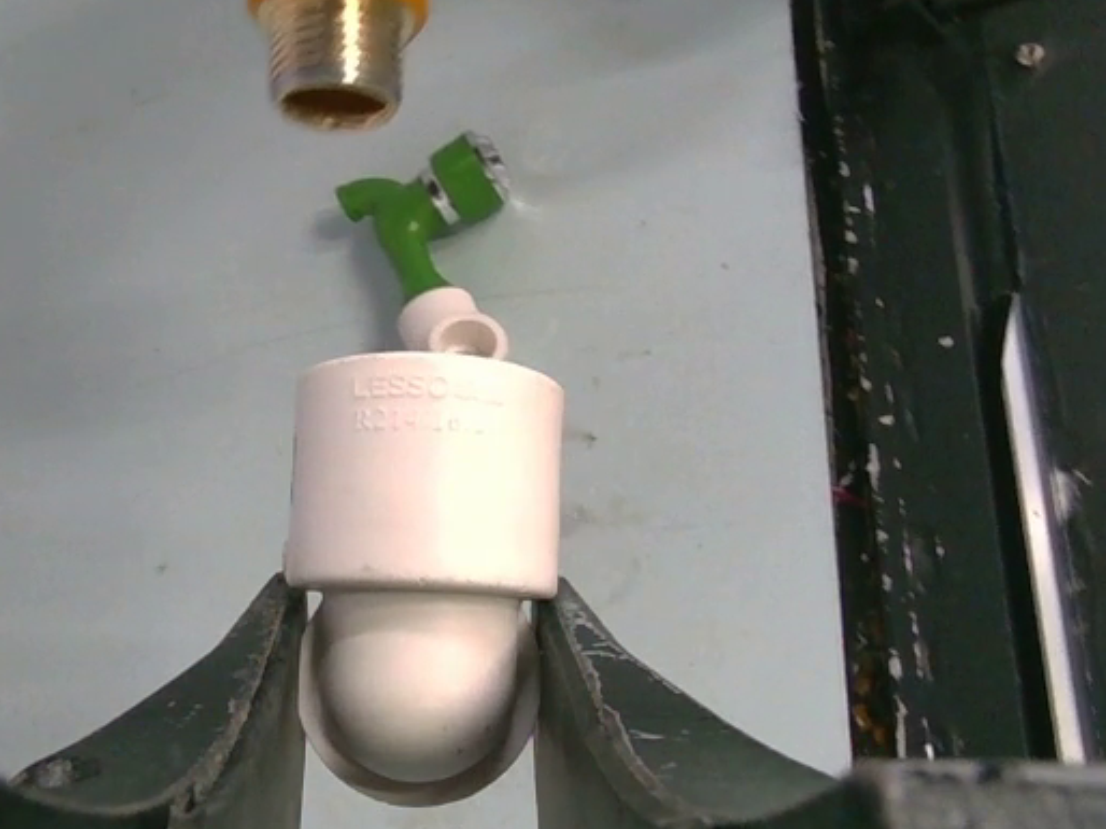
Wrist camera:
the white elbow fitting located at 427,464 length (centimeters) ... 5.8
which nearer the green tap located at 420,209 or the white elbow fitting located at 427,464 ... white elbow fitting
the white elbow fitting located at 427,464 aperture needed (centimeters) ... 3.4
